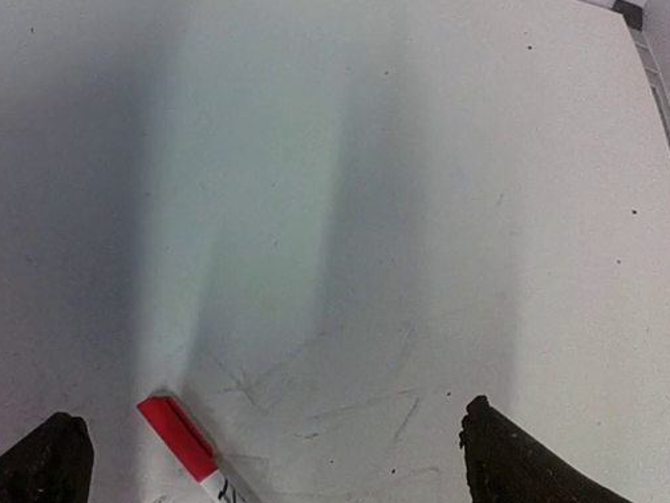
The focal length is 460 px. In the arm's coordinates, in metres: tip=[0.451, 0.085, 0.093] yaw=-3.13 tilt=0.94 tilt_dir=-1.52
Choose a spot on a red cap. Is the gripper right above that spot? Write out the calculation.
Red cap: at (167, 418)
Spot straight below the gripper: (288, 436)
Offset right in the image ≈ -0.051 m
Offset up in the image ≈ 0.007 m
Image right, in the arm's axes = (cos(yaw), sin(yaw)) = (cos(-3.13), sin(-3.13)) = (-1.000, -0.012)
Image up, in the arm's axes = (-sin(yaw), cos(yaw)) = (0.012, -1.000)
Move = offset right × image right + offset up × image up = -0.051 × (-1.000, -0.012) + 0.007 × (0.012, -1.000) = (0.051, -0.006) m
Target = tip + move = (0.451, 0.085) + (0.051, -0.006) = (0.502, 0.079) m
Length of the move = √(0.051² + (-0.006)²) = 0.051 m
Lined up (within 0.02 m)? 0.051 ≥ 0.02, so no
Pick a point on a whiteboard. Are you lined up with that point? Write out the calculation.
Whiteboard: at (327, 198)
Spot straight below the gripper: (288, 436)
Offset right in the image ≈ 0.021 m
Offset up in the image ≈ 0.113 m
Image right, in the arm's axes = (cos(yaw), sin(yaw)) = (cos(-3.13), sin(-3.13)) = (-1.000, -0.012)
Image up, in the arm's axes = (-sin(yaw), cos(yaw)) = (0.012, -1.000)
Move = offset right × image right + offset up × image up = 0.021 × (-1.000, -0.012) + 0.113 × (0.012, -1.000) = (-0.020, -0.113) m
Target = tip + move = (0.451, 0.085) + (-0.020, -0.113) = (0.431, -0.028) m
Length of the move = √((-0.020)² + (-0.113)²) = 0.115 m
Lined up (within 0.02 m)? 0.115 ≥ 0.02, so no
